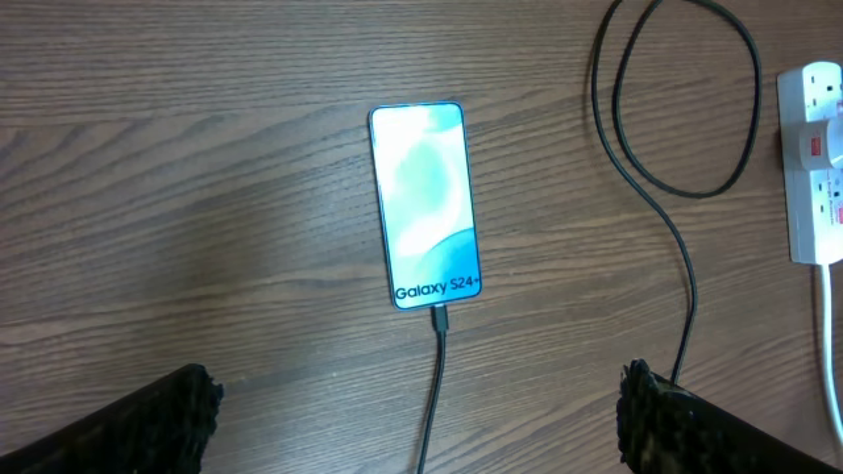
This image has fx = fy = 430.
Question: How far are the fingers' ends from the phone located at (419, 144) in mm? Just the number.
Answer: 259

